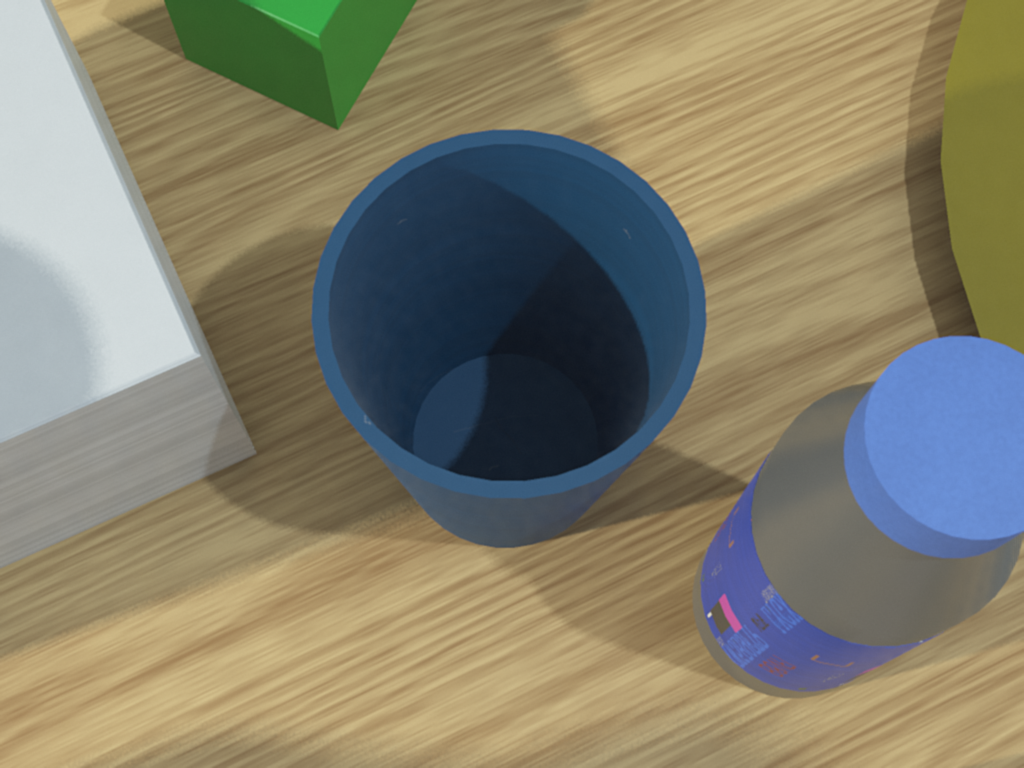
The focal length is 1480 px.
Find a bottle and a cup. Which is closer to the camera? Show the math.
Bottle: pixel (871, 522), depth ~ 22.3 cm
Cup: pixel (508, 327), depth ~ 34.1 cm
Depths: 22.3 < 34.1
Closer to the camera: bottle
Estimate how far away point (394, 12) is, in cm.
37.5
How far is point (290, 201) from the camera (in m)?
0.370
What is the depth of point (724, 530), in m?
0.299
